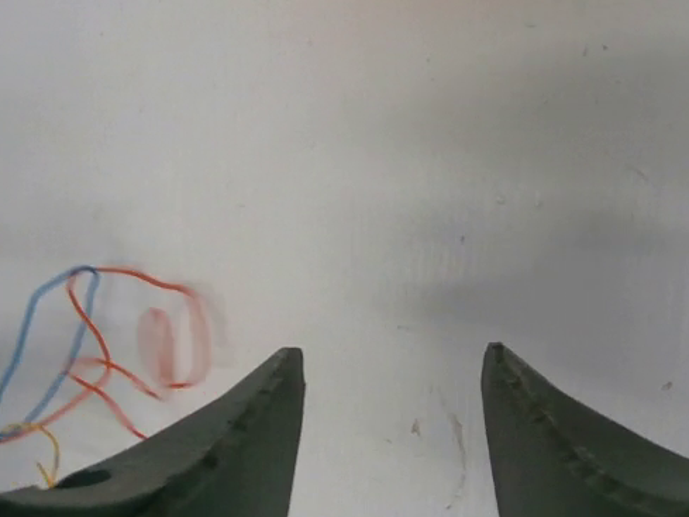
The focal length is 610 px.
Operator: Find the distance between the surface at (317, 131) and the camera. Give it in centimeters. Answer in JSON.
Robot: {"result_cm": 23.4}
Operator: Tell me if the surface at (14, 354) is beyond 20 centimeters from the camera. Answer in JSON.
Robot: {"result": true}
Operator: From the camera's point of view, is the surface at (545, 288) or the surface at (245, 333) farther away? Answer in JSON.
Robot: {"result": "surface at (245, 333)"}
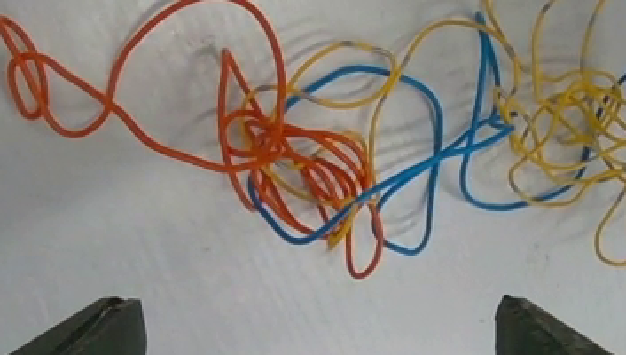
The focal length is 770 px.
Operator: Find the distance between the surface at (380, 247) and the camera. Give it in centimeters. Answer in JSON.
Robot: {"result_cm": 25.6}
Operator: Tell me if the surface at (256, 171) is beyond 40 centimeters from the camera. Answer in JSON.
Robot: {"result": false}
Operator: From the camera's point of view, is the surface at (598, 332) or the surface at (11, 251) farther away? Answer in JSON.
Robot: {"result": "surface at (598, 332)"}
